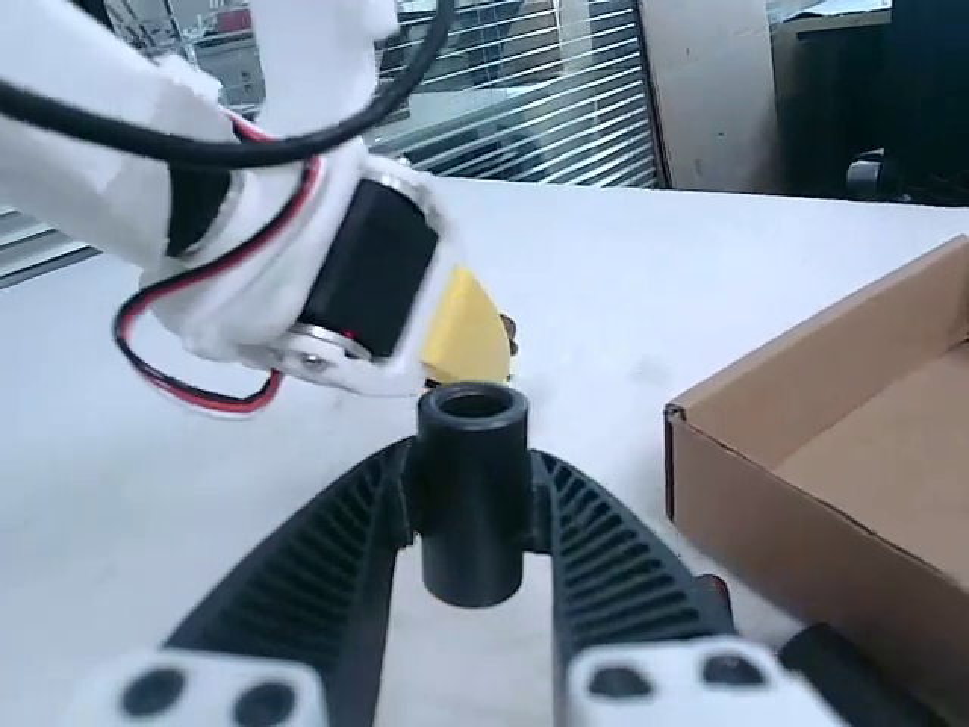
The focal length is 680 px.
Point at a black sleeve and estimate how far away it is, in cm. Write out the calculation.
Position in the image: (471, 508)
Opposite edges: (470, 382), (470, 608)
Span in the image = 608 − 382 = 226 px
True span ≈ 4.3 cm
Depth = focal length × true span ÷ span in the image = 680 × 4.3 ÷ 226 = 12.9 cm
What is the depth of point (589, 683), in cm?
7.3
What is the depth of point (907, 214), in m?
0.390
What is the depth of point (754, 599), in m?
0.187
